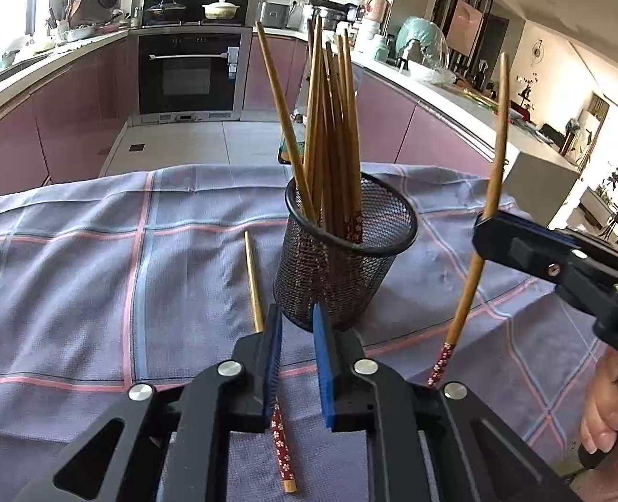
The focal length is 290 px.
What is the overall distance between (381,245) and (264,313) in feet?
0.337

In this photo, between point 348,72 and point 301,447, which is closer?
point 301,447

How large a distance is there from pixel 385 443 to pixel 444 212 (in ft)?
1.269

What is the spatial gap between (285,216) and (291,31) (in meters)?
2.156

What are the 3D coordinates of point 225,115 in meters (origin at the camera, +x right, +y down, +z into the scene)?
(-0.655, -1.069, 2.082)

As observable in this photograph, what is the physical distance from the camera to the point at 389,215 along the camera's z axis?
213 mm

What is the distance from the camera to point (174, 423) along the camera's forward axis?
6.3 cm

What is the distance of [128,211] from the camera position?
0.839 ft

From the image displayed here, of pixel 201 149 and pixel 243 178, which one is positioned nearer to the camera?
pixel 243 178

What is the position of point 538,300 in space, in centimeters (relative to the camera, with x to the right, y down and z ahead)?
(29.0, 6.7, 28.1)

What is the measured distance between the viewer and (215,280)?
23.1 cm

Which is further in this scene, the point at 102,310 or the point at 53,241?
the point at 53,241

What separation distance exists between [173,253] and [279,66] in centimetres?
215.1

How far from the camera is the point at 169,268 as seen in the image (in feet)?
0.739

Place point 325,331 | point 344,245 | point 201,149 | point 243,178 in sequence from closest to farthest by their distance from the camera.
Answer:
point 325,331 < point 344,245 < point 243,178 < point 201,149

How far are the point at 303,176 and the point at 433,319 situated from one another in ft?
0.579

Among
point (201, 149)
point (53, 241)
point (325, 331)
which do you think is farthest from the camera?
point (201, 149)

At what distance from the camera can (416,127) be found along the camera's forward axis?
2.858ft

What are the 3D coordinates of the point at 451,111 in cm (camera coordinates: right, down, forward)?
(41.5, -39.5, 70.1)

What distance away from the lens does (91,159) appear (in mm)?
1120

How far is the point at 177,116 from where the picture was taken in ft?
6.391

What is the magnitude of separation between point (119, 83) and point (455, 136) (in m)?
2.022

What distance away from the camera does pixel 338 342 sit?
0.096 metres
